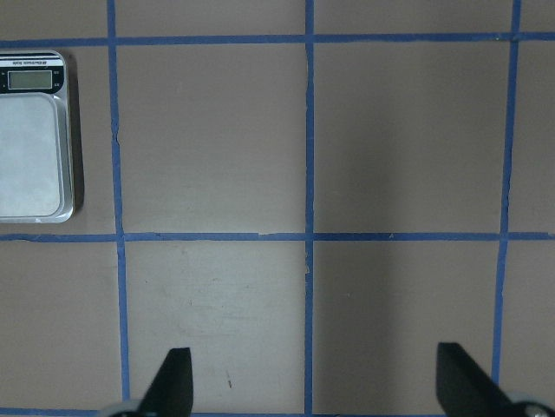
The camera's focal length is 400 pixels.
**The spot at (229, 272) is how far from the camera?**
Roughly 51.6 centimetres.

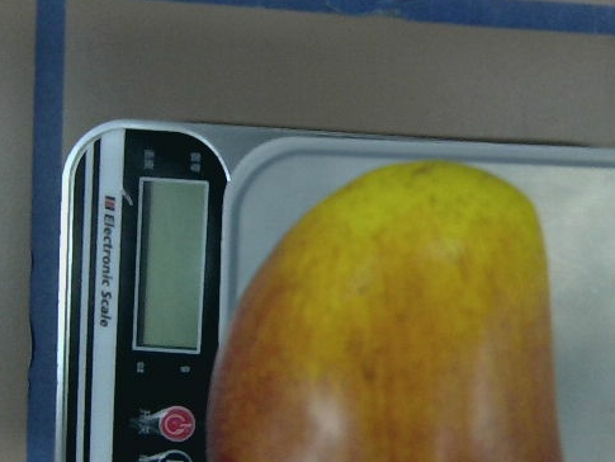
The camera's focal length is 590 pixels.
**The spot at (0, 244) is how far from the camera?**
Roughly 20.9 centimetres.

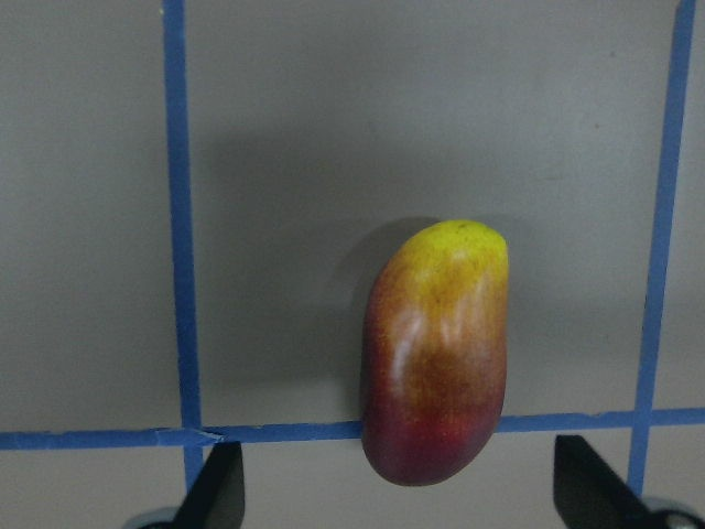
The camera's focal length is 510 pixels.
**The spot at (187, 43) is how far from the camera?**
Roughly 22.8 centimetres.

